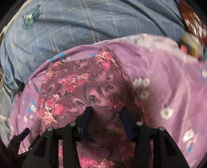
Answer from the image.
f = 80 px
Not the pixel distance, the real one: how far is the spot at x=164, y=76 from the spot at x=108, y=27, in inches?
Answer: 8.4 in
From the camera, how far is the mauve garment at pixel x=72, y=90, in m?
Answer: 0.133 m
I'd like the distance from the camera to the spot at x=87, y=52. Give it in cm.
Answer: 22.8 cm
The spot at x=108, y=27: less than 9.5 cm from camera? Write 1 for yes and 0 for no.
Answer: 0
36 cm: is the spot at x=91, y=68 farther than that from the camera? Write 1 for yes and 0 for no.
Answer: 0
